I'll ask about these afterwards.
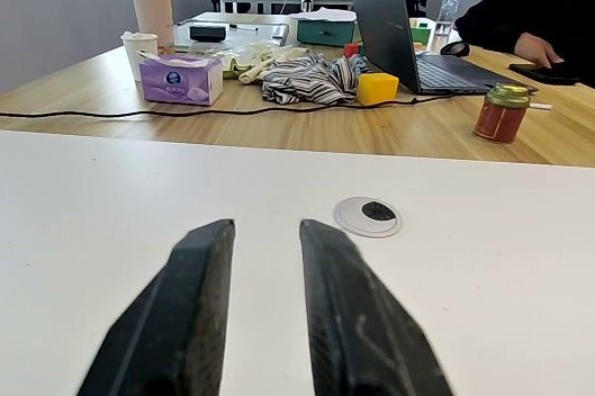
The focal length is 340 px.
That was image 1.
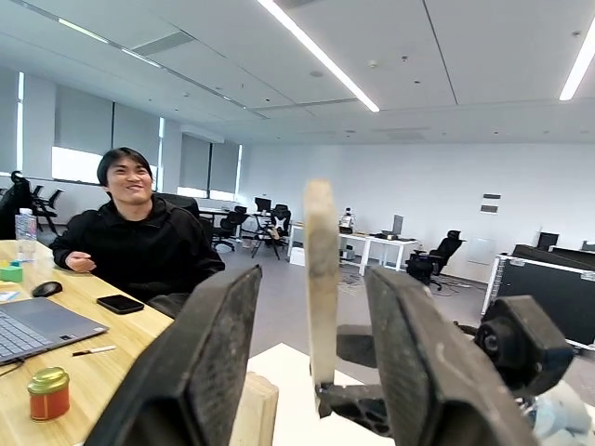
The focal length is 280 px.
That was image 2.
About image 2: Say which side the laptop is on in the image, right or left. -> left
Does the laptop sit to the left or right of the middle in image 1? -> right
